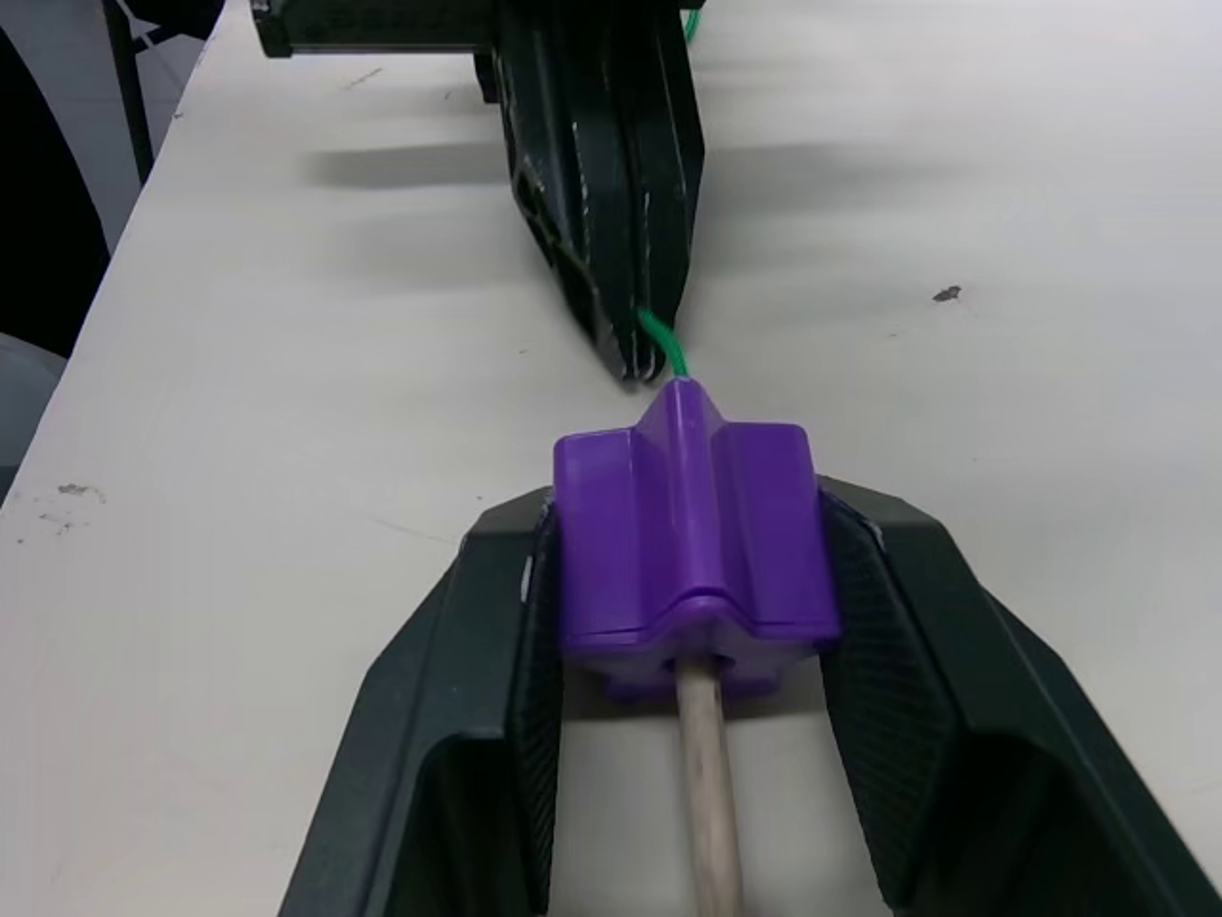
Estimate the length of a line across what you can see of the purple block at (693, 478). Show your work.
Real size ≈ 3.1 cm
Opposite edges: (690, 380), (700, 651)
Size in the image = √((700 − 690)² + (651 − 380)²) = 271 px
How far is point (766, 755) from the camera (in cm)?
8.9
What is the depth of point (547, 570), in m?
0.075
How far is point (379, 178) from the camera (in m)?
0.155
